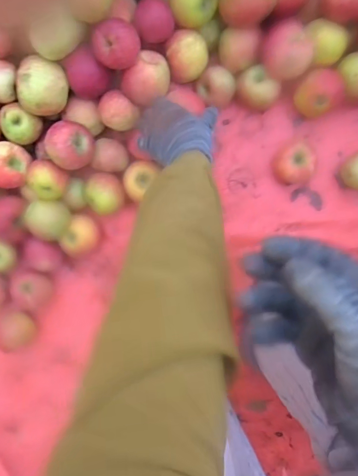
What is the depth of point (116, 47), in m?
0.467
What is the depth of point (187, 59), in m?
0.520
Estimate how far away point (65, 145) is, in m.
0.529
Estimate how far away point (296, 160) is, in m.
0.564
